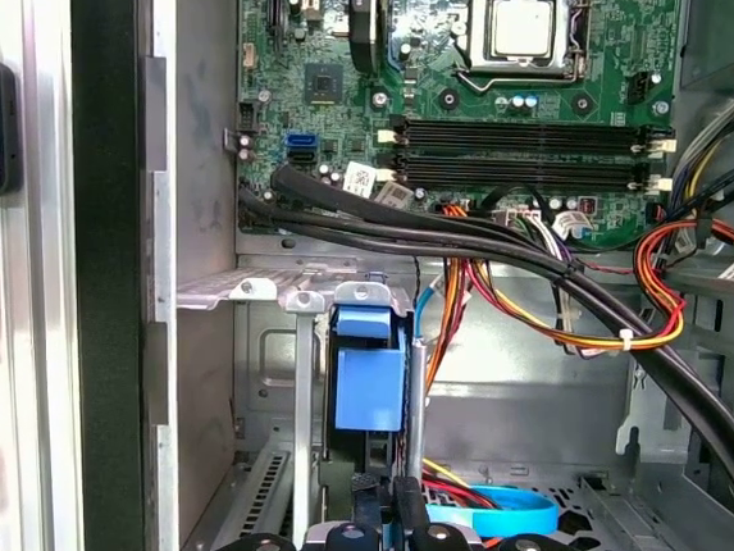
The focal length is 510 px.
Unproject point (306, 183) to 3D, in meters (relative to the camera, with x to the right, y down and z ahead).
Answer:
(-0.028, -0.042, 0.233)

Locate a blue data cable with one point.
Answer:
(495,510)

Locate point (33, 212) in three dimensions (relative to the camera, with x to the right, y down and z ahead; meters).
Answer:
(-0.214, -0.041, 0.317)

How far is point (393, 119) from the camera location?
27.3cm

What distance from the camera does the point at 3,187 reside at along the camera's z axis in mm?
304

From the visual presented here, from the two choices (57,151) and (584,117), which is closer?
(584,117)

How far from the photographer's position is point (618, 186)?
0.29 m

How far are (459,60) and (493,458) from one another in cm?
24.5

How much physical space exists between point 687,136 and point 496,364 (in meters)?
0.18

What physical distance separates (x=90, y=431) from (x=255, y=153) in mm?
189

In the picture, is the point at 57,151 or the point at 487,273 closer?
the point at 487,273

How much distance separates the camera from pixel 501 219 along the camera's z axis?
28.0 cm

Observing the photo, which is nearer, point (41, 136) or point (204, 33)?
point (204, 33)

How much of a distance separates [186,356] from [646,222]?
262mm

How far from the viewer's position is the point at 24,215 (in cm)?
31.8

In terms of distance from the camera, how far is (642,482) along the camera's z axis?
30.8cm

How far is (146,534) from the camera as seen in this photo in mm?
151

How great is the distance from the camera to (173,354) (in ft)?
0.50
